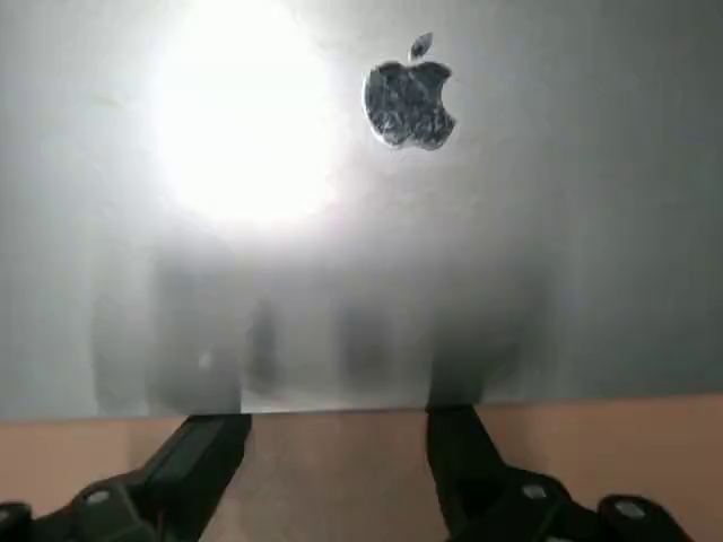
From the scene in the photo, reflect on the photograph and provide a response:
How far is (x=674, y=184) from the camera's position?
135 millimetres

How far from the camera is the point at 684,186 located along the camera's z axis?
13.5cm

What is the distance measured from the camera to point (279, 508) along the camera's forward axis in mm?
149

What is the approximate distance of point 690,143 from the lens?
0.437 feet
